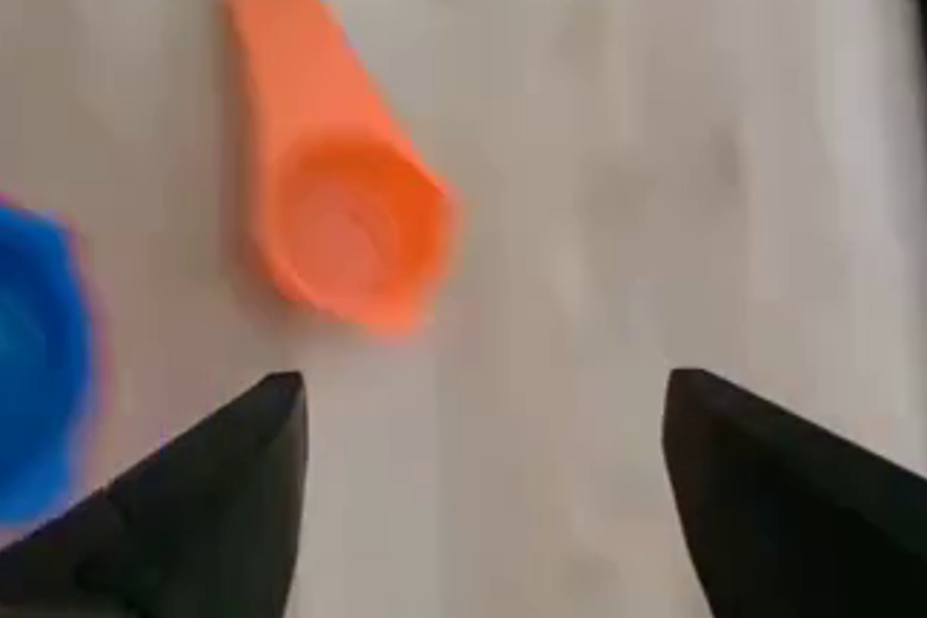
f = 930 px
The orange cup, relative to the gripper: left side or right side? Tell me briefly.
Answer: Should be left.
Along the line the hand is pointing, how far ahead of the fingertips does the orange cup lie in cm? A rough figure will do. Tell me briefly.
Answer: The orange cup: 19 centimetres.
